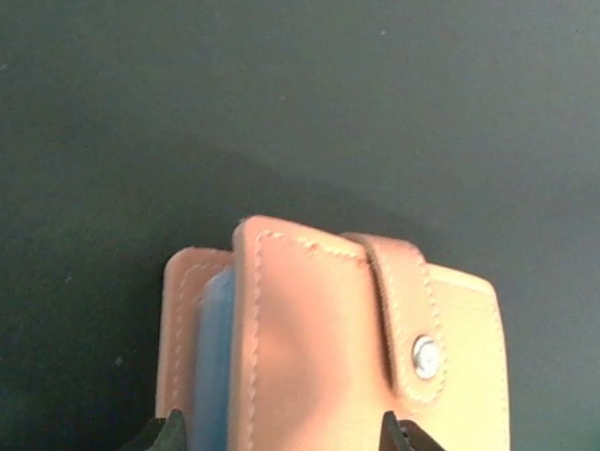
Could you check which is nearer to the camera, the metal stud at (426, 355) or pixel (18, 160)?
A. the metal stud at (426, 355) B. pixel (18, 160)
B.
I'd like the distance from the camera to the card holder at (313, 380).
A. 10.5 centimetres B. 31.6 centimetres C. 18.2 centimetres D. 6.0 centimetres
A.
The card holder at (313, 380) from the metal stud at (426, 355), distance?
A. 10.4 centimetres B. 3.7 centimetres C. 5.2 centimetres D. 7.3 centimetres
B.
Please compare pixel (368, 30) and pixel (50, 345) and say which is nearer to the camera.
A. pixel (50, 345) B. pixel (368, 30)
A.
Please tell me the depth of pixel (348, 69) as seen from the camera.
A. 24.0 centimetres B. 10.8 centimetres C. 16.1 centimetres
C.
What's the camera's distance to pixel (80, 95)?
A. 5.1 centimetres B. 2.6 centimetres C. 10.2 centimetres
C.
